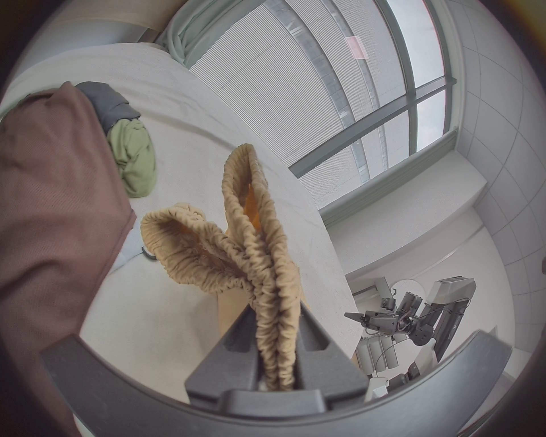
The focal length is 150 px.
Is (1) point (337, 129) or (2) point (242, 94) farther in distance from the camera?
(1) point (337, 129)

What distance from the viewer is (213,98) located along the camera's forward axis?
0.66 metres

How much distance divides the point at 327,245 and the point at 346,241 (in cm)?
123.1

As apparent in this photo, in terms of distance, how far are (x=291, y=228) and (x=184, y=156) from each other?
45.1cm

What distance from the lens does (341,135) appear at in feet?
4.23

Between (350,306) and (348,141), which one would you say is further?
(348,141)

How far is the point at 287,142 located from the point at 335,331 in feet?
4.76

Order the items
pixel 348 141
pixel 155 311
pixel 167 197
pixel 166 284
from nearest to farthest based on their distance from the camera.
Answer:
pixel 155 311 < pixel 166 284 < pixel 167 197 < pixel 348 141

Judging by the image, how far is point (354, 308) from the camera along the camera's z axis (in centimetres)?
87.0

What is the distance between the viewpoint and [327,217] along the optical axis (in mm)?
2035

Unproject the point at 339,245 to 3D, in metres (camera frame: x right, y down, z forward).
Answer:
(1.006, 0.395, 2.098)

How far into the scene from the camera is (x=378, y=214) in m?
1.87

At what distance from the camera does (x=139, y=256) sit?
14.3cm

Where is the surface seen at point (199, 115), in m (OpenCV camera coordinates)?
(-0.261, -0.370, 0.428)

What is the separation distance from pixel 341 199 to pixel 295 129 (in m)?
1.11

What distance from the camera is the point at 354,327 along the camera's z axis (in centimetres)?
67.4

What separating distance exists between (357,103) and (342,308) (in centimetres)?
166.5

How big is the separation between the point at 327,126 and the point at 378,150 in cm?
74.8

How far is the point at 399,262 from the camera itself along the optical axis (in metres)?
1.89

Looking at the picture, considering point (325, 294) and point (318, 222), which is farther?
point (318, 222)

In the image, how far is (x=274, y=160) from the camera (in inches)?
41.20

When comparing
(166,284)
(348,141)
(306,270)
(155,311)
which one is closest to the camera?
(155,311)

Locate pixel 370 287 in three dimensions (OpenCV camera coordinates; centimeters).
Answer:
(159.5, 112.4, 201.0)
